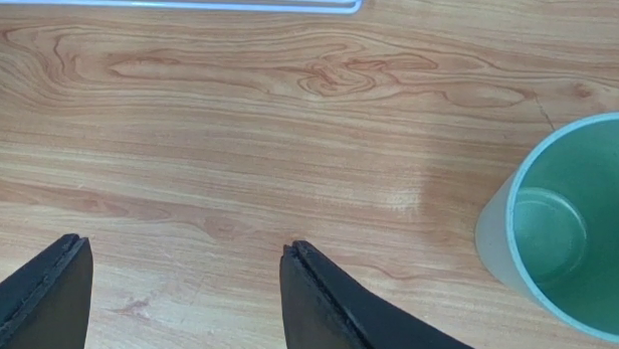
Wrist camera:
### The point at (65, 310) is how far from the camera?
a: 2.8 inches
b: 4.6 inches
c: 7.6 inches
b

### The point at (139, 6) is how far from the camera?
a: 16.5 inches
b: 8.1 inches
a

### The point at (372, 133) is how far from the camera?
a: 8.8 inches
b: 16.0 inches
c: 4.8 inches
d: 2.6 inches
b

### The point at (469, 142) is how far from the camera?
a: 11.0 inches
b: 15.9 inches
b

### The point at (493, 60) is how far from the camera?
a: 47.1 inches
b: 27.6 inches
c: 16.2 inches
c

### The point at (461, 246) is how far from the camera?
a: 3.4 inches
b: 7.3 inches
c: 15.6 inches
c

